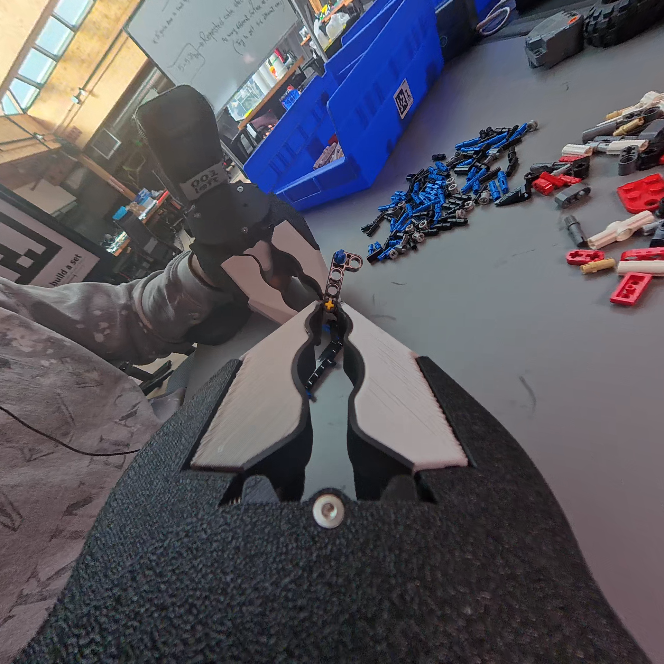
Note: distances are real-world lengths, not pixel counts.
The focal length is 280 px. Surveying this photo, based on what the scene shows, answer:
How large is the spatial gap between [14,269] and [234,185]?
660mm

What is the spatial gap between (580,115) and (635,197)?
11.1cm

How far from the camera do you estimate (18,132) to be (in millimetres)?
4673

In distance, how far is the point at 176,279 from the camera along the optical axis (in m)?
0.327

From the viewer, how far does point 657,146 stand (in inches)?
5.93

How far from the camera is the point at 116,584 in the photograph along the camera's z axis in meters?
0.043

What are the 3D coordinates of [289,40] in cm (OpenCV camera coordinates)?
(-34.6, -237.8, 227.3)

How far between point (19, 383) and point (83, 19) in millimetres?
7406

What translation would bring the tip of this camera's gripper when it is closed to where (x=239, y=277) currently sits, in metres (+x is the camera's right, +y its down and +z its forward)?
(-0.075, -0.030, 0.073)

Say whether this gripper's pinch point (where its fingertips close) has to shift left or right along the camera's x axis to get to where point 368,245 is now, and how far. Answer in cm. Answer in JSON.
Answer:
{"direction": "right", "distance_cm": 3.8}

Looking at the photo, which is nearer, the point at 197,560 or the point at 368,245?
the point at 197,560

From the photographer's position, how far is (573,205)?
171mm

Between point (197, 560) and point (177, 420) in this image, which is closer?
point (197, 560)

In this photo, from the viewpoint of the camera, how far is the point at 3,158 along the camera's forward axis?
173.37 inches

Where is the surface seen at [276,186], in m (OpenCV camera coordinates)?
(-0.094, -0.248, 0.475)

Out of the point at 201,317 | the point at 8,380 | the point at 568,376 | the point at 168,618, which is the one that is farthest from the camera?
the point at 201,317

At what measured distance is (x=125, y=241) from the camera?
9.597 ft

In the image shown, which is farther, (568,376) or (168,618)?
(568,376)

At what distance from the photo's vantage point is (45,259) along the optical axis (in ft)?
2.005

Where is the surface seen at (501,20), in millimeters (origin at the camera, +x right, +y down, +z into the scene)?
(234, -430, 385)

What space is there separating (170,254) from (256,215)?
395.6cm

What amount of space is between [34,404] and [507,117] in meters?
0.512

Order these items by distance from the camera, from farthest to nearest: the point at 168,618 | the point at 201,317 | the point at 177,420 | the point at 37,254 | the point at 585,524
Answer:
the point at 37,254 > the point at 201,317 > the point at 585,524 > the point at 177,420 > the point at 168,618

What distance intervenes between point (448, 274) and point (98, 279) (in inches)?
32.30

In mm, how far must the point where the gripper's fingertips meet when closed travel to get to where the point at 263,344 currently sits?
59

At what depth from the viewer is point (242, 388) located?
83 mm

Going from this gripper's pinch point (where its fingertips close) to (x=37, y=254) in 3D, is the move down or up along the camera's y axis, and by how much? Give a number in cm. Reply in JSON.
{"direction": "up", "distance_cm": 15.2}
